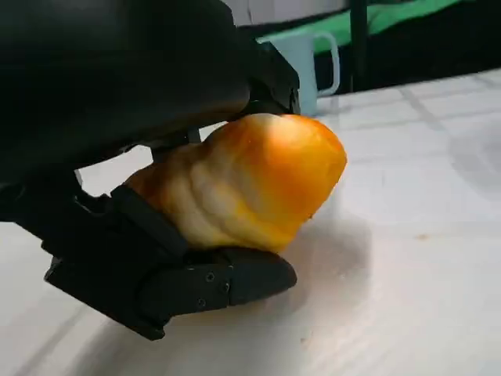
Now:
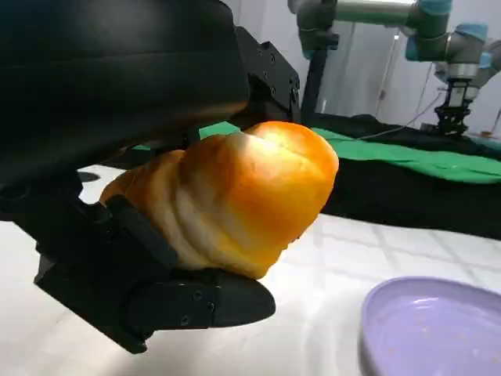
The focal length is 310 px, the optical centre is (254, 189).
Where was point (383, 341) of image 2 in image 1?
out of view
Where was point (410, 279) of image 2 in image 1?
out of view
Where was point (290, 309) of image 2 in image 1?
[421, 155]
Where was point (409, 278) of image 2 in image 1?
out of view
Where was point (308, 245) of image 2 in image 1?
[409, 109]
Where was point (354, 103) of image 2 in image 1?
out of view
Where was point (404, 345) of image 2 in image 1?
out of view
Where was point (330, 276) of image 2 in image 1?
[450, 123]
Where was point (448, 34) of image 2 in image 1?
out of view
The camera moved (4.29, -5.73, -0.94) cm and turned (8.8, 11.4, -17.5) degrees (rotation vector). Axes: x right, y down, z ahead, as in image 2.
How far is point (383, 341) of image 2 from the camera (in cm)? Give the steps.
In image 1: out of view, so can't triangulate
Depth ≈ 21.9 cm
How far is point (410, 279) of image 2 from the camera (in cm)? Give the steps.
In image 1: out of view, so can't triangulate
Depth ≈ 27.0 cm
